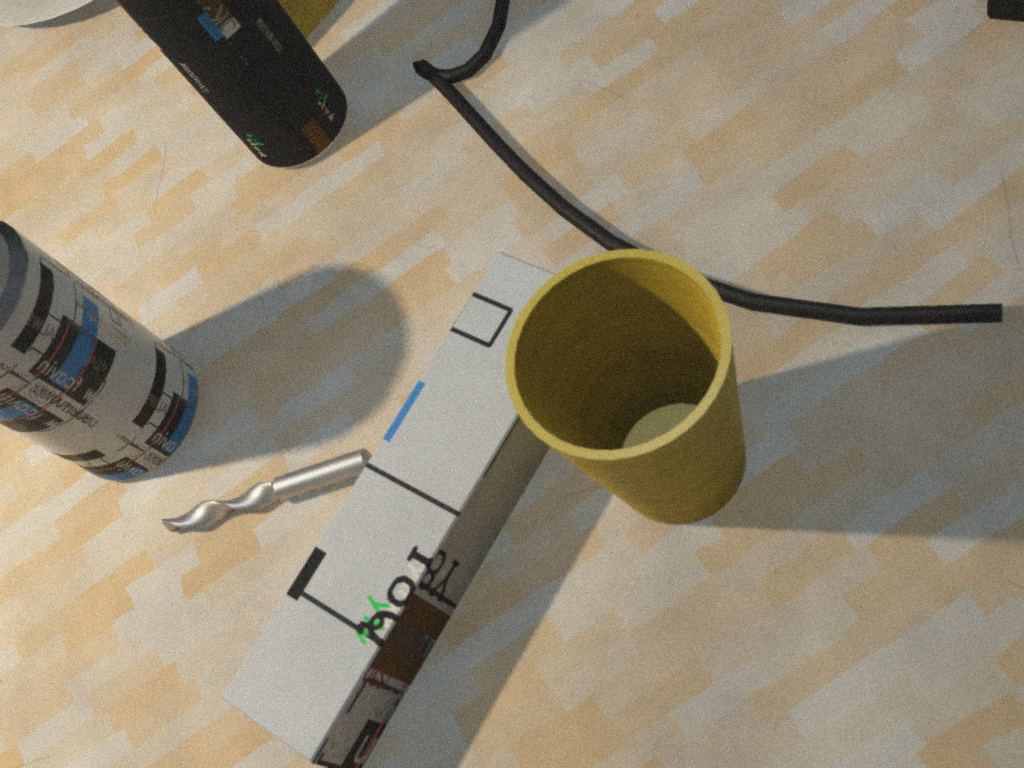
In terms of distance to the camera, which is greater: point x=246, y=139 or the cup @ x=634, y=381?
Point x=246, y=139.
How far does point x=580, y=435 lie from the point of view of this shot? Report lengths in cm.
41.4 centimetres.
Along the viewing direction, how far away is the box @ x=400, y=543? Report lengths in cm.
42.8 centimetres.
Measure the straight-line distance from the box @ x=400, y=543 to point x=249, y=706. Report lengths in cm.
7.8 centimetres.
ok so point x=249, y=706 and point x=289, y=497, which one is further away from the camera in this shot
Point x=289, y=497.
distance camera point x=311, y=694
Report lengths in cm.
41.5 centimetres.
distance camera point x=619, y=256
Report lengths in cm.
37.5 centimetres.
